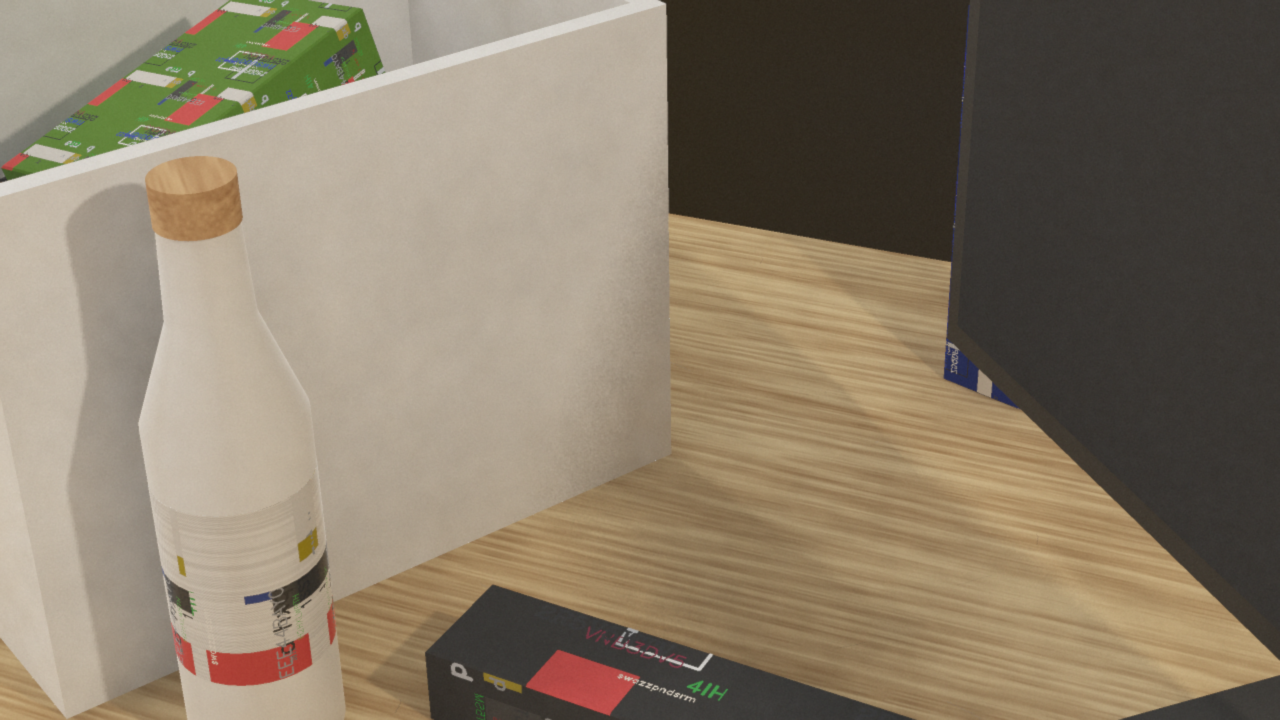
Is the separation between pixel (433, 280) and the camera under 50 centimetres? Return a boolean. -> false
Between pixel (1150, 705) and pixel (934, 360), which is at greater depth? -> pixel (934, 360)
Next, the distance between pixel (247, 395) and the bottle seen at (233, 472). -> 2.7 centimetres
